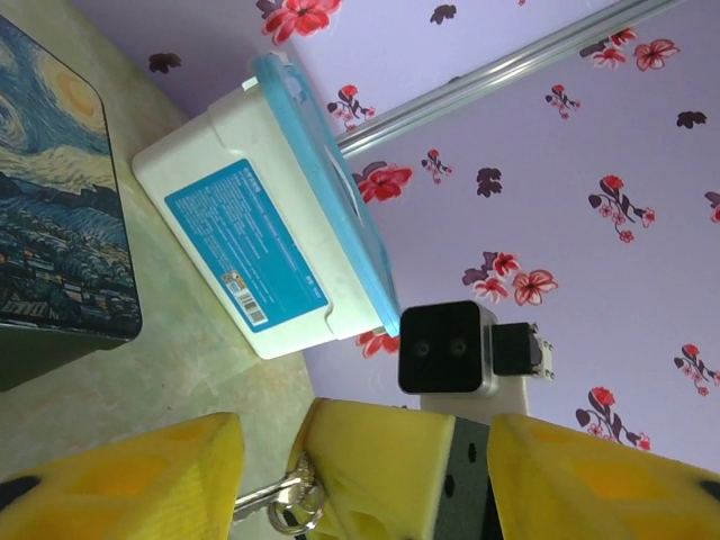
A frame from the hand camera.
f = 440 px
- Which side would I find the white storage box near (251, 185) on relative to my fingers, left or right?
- Left
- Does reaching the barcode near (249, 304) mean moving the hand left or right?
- Left
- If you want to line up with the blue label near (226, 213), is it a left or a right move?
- Left
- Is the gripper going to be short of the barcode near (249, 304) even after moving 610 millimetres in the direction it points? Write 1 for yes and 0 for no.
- 0
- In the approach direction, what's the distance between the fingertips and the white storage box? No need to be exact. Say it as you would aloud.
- Three hundred fifty-five millimetres
